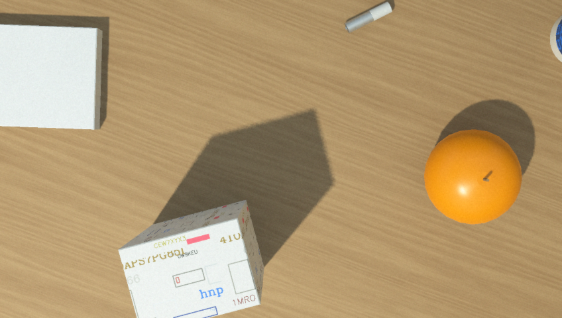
Of the box located at (195, 265) and the point at (561, 44), which is a longer way from the camera? Format: JSON
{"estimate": "point at (561, 44)"}
how far between the box located at (195, 265) and the battery located at (368, 17)
(in mm) Format: JSON
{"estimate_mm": 285}
What's the depth of the battery located at (368, 17) in this frame in mm? Format: JSON
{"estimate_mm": 679}
Depth to the point at (44, 122), please. (in mm) Format: JSON
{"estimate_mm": 670}
Farther one, the point at (185, 263) or the point at (432, 179)? Format: JSON
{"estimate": "point at (432, 179)"}
Check whether the distance from the camera to the point at (53, 313) is below 1000 millimetres. Format: JSON
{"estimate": true}
Guess how far the point at (38, 69) is from the lens. (in mm) Format: JSON
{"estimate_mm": 668}
